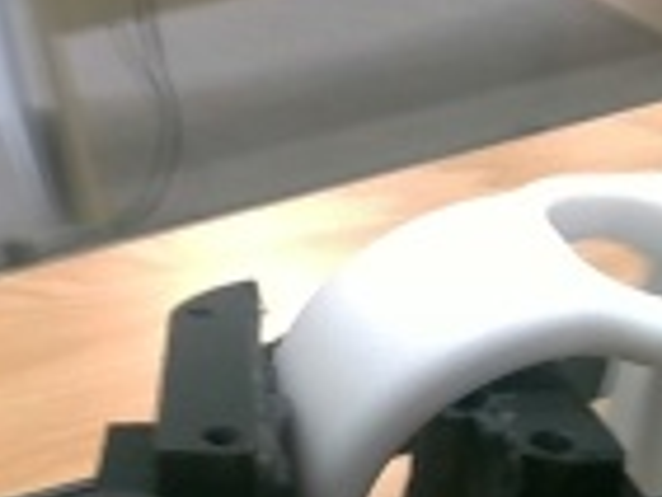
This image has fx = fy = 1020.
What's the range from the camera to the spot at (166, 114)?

76.6 in.

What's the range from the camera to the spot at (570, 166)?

15.6 in.

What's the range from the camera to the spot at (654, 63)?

76.2 in.

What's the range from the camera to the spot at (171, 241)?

15.0 in.

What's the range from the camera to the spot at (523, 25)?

83.8 in.

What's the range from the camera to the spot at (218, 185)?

67.0 in.

